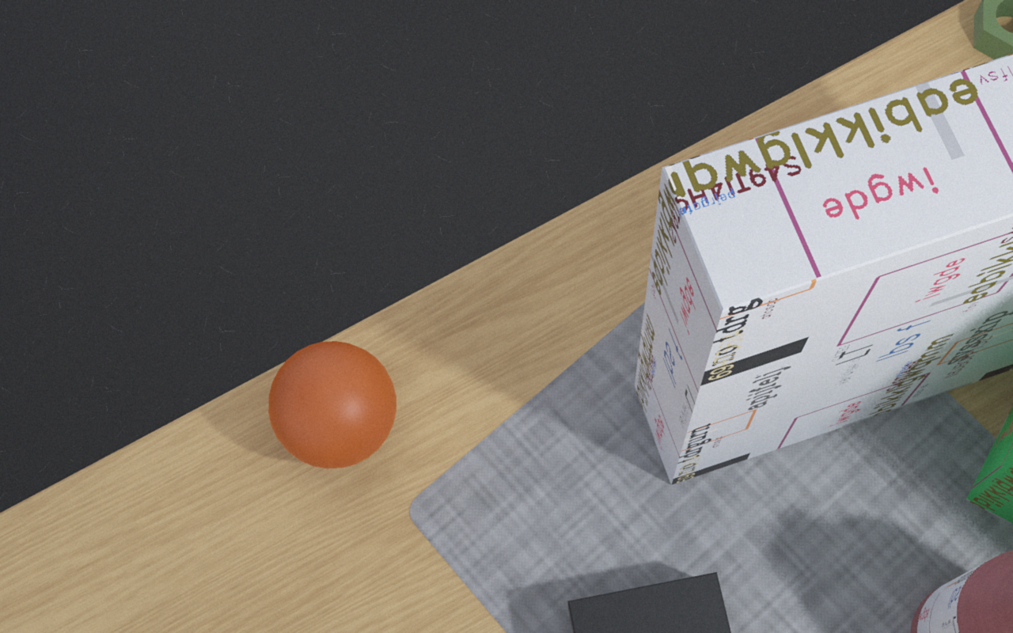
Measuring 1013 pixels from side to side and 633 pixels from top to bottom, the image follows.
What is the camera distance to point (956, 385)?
0.696 meters

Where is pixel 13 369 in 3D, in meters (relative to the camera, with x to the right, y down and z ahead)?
(-0.598, 0.064, 1.587)

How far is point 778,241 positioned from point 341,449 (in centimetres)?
29.4

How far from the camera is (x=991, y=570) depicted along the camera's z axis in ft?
1.858

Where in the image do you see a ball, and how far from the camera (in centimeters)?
(331, 404), 65.4 centimeters

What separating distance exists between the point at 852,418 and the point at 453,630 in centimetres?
23.6

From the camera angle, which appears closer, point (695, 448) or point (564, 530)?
point (695, 448)

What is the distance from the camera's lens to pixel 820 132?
458 millimetres

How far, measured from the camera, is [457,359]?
0.726 meters

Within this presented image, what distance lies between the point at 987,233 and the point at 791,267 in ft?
0.236

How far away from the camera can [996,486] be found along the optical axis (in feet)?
2.109

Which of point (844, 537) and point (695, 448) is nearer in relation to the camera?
point (695, 448)

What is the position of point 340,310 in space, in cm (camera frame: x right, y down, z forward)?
(-20.1, -0.7, 158.9)

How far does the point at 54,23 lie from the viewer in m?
1.749

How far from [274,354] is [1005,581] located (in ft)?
3.719

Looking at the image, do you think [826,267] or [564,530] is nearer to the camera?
[826,267]

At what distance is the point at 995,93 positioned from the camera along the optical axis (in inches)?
18.10

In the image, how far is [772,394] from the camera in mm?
575
